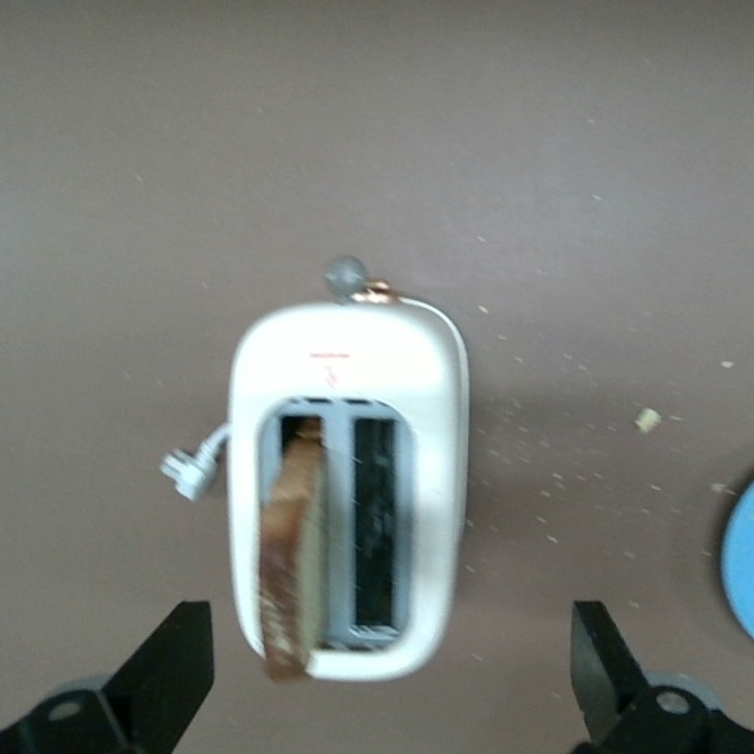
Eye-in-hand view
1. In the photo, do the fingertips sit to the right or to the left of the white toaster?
Right
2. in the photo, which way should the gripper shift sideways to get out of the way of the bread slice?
Right
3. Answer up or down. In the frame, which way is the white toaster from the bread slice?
Up
